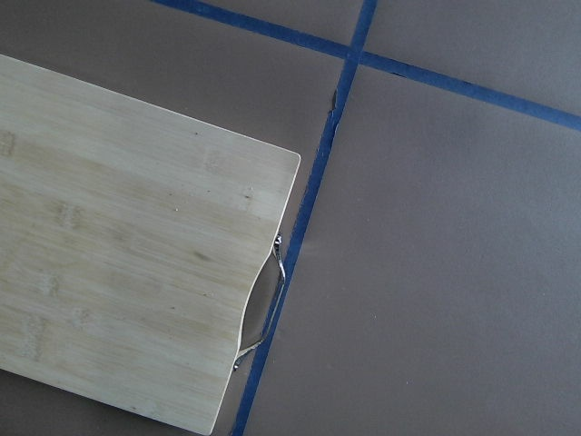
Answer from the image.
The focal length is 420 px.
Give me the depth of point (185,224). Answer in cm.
Around 32.5 cm.
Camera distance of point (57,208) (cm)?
32.4 cm from the camera.
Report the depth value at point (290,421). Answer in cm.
Maybe 35.4 cm.
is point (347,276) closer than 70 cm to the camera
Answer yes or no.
Yes.
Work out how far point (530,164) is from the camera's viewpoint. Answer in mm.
333 mm or so.
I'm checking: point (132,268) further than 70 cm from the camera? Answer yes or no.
No.
